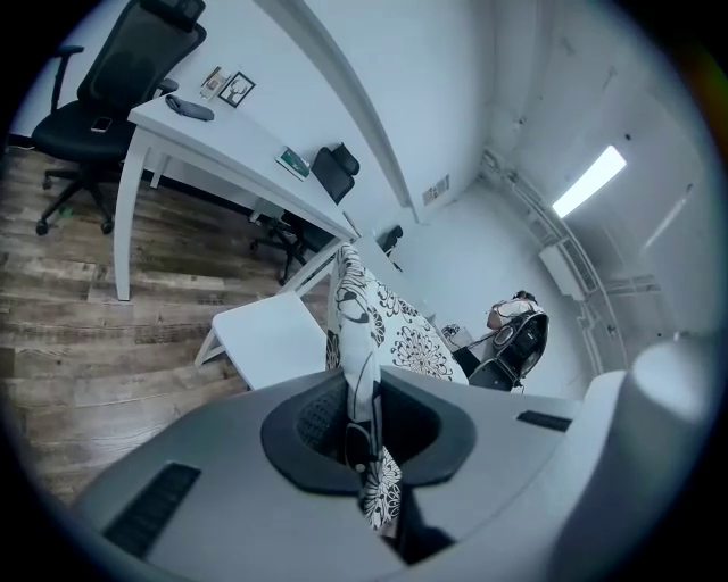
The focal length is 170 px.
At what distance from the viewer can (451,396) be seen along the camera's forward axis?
0.06 m

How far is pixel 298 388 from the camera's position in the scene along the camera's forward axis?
72mm

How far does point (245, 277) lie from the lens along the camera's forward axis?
1314 mm

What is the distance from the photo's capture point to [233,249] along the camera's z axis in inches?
52.90

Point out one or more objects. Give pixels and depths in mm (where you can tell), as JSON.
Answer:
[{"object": "cushion", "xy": [362, 352], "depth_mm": 93}, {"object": "chair seat", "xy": [270, 348]}]

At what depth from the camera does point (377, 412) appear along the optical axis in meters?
0.08

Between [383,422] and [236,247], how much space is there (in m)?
1.83

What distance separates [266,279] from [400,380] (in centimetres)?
171.7

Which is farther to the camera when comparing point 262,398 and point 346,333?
point 346,333

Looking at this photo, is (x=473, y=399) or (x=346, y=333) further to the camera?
(x=346, y=333)

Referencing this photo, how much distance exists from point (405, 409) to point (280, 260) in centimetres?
201.3

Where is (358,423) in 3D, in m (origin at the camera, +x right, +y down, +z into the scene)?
(-0.002, 0.077, 0.082)

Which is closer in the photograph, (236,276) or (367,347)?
(367,347)

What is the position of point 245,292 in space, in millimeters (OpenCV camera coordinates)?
(-964, 41, 1243)

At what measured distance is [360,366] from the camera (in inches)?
3.54

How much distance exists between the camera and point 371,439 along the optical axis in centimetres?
7.8

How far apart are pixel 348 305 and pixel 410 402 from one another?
0.06m

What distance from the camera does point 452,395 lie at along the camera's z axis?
64 mm
